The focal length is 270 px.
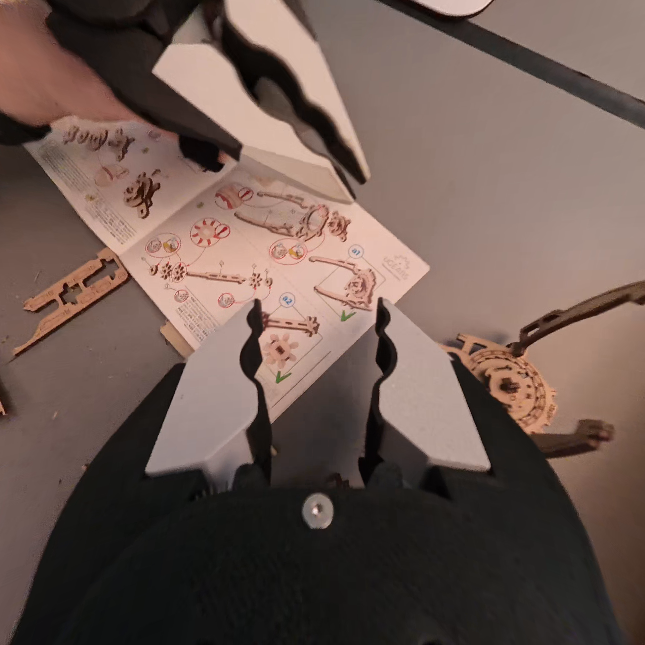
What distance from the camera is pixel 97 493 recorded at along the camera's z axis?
5.6cm

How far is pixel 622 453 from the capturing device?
14.1 cm

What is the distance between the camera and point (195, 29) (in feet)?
0.403

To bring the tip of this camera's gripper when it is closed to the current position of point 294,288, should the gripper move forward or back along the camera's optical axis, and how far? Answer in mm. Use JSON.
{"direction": "forward", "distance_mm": 20}

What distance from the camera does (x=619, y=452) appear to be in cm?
14.1

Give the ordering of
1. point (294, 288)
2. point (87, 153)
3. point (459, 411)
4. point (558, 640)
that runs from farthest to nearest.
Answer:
point (87, 153) → point (294, 288) → point (459, 411) → point (558, 640)

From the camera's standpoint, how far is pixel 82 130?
8.50 inches

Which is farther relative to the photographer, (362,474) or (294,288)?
(294,288)

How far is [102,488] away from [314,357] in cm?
11.3

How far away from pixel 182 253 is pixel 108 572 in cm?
17.4

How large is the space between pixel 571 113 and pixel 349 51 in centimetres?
17.8

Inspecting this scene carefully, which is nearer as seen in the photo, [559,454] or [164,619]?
[164,619]

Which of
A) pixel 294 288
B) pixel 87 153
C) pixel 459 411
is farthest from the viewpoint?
pixel 87 153

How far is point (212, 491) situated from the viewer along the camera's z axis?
6.6cm

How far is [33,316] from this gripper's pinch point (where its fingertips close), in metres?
0.189

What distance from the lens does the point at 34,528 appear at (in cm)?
14.5

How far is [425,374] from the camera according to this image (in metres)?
0.086

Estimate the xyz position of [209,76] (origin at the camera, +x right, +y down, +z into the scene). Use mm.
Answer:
(-48, -104, 115)

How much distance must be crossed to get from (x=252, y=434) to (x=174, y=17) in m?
0.170

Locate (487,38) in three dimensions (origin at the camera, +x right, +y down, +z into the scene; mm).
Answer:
(135, -232, 221)

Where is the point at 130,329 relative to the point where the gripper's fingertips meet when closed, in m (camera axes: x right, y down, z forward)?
(-0.120, 0.018, 0.019)

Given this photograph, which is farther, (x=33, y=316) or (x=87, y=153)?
(x=87, y=153)

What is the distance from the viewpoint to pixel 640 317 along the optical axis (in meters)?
0.159

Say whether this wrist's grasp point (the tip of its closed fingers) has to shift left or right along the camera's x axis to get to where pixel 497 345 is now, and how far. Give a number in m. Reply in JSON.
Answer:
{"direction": "right", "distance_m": 0.096}

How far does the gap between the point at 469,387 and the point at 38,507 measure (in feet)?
0.739

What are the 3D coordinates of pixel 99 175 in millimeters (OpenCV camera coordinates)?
(-167, -110, 202)

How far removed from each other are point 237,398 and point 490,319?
0.154 metres
